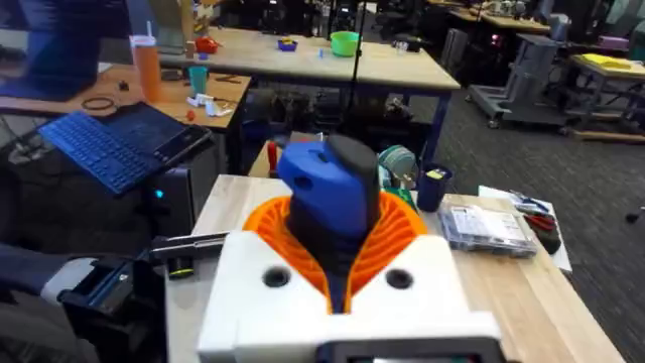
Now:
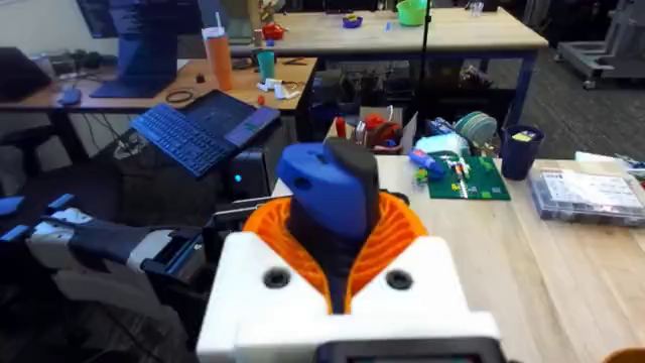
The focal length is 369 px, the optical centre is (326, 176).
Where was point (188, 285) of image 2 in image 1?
[111, 318]
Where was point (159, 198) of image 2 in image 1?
[63, 210]
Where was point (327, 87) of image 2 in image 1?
[259, 105]
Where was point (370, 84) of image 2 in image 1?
[301, 105]
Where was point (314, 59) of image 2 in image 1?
[248, 79]
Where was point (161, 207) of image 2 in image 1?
[65, 220]
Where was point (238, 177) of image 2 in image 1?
[159, 193]
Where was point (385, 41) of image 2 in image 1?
[317, 68]
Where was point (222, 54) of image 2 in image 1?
[150, 65]
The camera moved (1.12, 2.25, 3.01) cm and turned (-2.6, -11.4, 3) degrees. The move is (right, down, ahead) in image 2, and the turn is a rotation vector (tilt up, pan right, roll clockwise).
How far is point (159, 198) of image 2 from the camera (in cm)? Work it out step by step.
Same point in image 1: (63, 210)
Lens distortion: small
With the camera's turn undone = (63, 210) rotated by (2.6, 11.4, -3) degrees = (163, 201)
Disparity in x = 163 - 159 = 4 px, too small to triangulate
Depth by eye ≈ 232.7 cm
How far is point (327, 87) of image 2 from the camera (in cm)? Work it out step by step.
Same point in image 1: (259, 105)
Lens distortion: small
With the camera's turn undone = (259, 105) rotated by (2.6, 11.4, -3) degrees = (329, 90)
Disparity in y = 90 - 87 = 3 px, too small to triangulate
Depth by eye ≈ 277.0 cm
